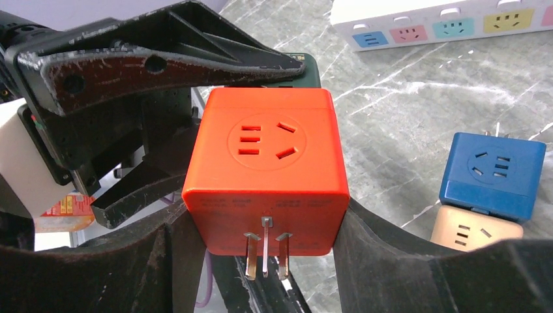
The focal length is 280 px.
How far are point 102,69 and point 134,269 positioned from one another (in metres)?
0.083

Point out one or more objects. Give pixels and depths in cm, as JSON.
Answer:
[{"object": "orange cube socket", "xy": [267, 169], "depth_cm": 10.1}, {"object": "blue cube", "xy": [492, 173], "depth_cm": 21.5}, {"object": "beige cube", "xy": [476, 235], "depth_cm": 21.9}]

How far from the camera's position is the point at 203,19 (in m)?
0.166

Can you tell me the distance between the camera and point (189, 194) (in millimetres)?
97

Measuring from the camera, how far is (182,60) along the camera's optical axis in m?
0.128

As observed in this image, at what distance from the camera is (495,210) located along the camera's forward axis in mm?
209

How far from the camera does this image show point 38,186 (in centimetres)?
14.1

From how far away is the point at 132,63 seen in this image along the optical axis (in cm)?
11.7

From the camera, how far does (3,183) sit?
0.128 metres

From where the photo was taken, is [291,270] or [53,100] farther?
[291,270]

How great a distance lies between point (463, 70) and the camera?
0.294 metres

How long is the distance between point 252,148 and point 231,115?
2.0 centimetres

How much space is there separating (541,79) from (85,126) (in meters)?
0.359

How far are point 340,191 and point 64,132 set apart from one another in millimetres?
125

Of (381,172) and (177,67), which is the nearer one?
(177,67)

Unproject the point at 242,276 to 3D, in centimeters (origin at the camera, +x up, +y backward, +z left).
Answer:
(-17.5, -40.7, 5.7)

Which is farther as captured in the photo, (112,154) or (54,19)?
(54,19)

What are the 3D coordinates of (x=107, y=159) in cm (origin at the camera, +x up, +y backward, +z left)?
(-0.2, -16.3, 10.1)
